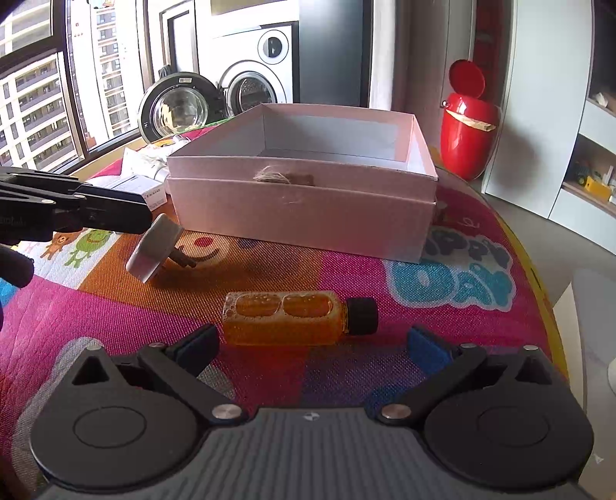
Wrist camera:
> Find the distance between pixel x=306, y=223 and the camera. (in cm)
19.8
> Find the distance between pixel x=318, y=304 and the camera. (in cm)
14.0
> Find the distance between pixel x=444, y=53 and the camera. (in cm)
94.5
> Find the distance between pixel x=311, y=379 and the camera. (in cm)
13.6
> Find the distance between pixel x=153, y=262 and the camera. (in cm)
16.2
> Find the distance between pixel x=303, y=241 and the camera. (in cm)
21.0
